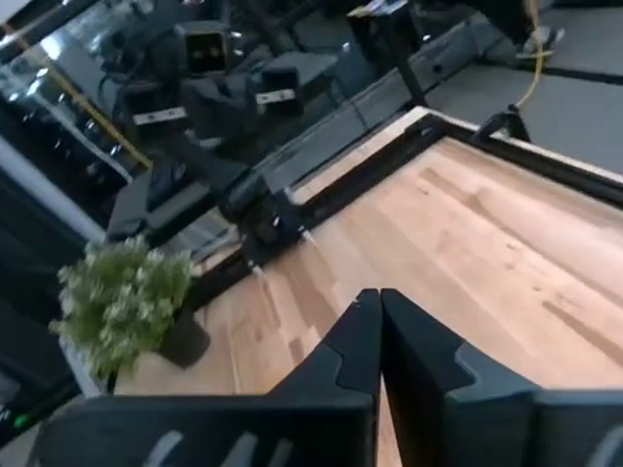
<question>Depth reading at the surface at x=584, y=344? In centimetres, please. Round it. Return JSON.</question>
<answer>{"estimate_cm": 36}</answer>
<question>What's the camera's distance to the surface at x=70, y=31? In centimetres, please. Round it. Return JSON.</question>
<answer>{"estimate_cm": 329}</answer>
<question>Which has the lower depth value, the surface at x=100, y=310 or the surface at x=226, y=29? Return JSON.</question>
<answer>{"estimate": "surface at x=226, y=29"}</answer>
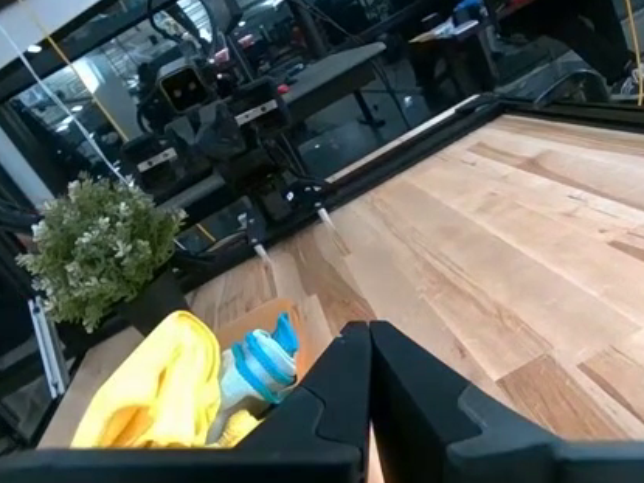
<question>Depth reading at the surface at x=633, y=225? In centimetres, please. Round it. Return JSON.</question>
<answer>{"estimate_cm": 39}</answer>
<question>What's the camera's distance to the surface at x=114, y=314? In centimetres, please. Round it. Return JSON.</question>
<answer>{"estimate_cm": 76}</answer>
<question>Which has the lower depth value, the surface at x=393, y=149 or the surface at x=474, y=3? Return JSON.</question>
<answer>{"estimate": "surface at x=393, y=149"}</answer>
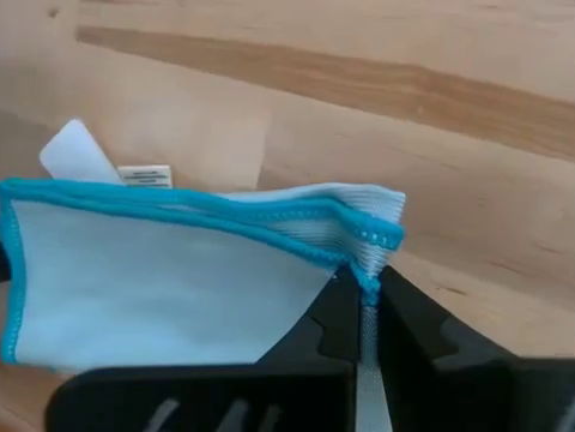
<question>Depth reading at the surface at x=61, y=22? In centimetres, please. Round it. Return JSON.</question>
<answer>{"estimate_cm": 20}</answer>
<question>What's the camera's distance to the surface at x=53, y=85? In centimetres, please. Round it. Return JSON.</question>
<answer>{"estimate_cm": 21}</answer>
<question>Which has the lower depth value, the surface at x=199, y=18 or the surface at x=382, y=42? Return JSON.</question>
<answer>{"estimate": "surface at x=382, y=42"}</answer>
